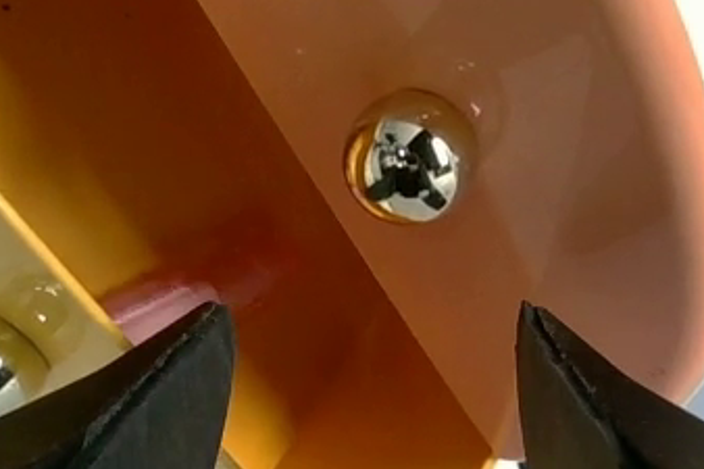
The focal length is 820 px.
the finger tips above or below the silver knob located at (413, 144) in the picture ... below
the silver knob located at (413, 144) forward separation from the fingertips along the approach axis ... 1.5 centimeters
